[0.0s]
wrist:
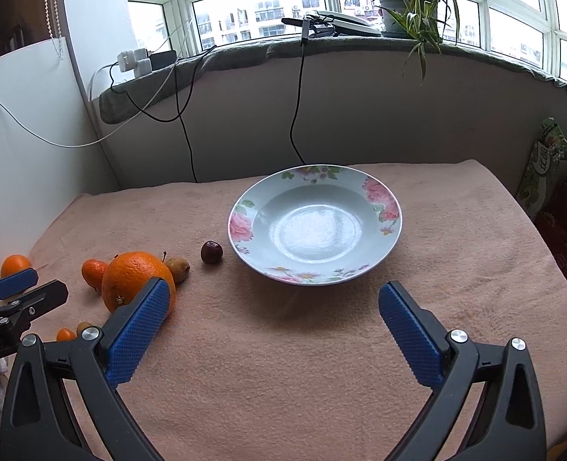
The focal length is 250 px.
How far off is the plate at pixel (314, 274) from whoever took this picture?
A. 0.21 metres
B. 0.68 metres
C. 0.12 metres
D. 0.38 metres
A
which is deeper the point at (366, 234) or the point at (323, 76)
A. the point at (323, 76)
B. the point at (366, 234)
A
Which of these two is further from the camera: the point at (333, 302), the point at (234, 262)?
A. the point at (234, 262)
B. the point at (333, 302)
A
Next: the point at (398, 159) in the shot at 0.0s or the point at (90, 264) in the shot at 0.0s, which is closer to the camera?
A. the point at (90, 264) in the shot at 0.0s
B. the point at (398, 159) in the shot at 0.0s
A
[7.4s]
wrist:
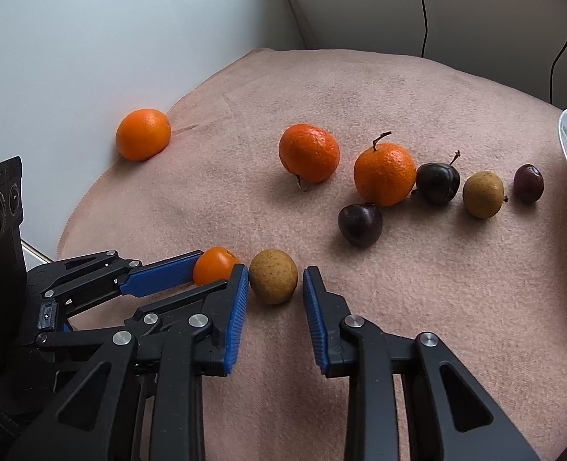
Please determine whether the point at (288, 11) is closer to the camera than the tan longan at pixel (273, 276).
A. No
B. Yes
A
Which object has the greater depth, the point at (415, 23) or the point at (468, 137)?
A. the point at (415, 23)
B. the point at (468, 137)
A
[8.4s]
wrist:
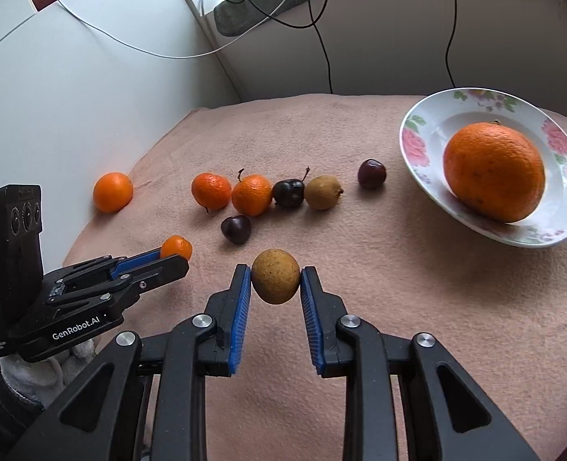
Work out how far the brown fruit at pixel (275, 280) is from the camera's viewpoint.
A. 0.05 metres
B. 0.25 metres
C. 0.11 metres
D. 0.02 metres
C
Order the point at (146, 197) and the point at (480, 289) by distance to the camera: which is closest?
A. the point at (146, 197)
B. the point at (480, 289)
B
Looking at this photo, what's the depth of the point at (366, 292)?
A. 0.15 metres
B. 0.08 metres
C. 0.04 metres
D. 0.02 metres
A
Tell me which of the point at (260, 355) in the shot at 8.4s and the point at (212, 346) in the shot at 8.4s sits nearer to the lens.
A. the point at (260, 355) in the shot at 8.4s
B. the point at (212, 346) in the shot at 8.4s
B
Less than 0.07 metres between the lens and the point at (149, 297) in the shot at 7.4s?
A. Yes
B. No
B
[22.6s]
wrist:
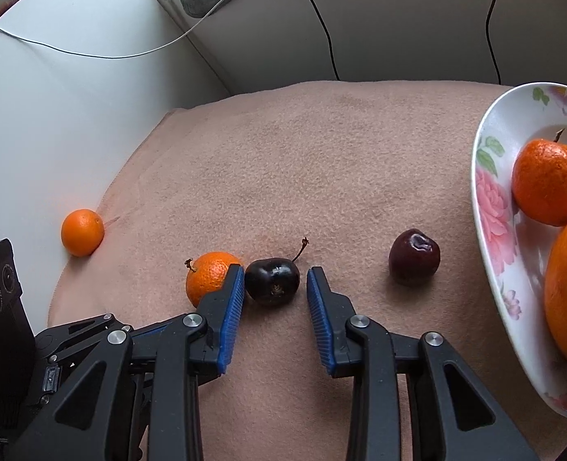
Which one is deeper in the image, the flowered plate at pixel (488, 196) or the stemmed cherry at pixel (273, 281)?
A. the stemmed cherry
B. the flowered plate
A
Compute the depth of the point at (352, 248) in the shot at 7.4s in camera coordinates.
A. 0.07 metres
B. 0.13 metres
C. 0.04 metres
B
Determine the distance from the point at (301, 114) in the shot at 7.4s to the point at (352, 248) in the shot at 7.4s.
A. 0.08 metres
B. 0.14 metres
B
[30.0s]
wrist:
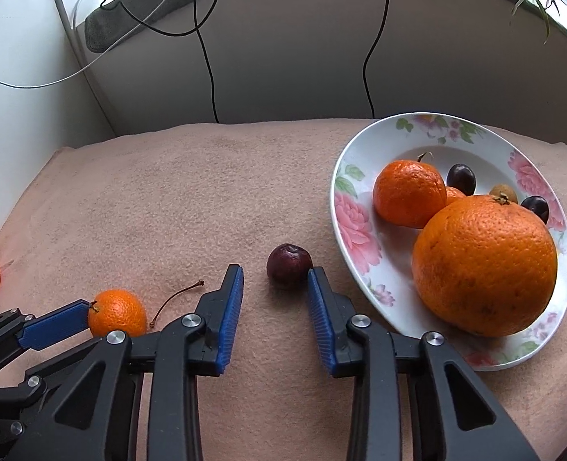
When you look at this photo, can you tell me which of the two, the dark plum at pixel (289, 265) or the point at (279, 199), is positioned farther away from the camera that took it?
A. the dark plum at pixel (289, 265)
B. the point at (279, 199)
B
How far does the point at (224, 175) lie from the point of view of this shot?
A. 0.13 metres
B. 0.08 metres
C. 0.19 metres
C
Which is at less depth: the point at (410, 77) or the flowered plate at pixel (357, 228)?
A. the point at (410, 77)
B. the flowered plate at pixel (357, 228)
B
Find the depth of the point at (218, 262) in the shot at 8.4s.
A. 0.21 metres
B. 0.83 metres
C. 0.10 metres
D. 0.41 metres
A
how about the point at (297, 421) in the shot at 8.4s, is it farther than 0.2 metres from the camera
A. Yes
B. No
B
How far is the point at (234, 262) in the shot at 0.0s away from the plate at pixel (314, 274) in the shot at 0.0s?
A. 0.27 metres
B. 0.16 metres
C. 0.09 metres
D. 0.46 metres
C
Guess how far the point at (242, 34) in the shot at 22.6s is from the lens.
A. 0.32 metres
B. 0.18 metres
A
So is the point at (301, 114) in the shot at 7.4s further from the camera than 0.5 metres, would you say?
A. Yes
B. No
B
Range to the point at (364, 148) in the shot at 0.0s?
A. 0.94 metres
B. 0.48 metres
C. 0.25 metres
B
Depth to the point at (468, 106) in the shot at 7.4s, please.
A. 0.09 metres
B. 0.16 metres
B
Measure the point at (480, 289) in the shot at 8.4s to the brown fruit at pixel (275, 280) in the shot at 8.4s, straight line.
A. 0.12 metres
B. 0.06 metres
A
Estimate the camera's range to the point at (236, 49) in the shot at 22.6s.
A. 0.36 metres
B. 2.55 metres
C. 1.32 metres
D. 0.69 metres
A
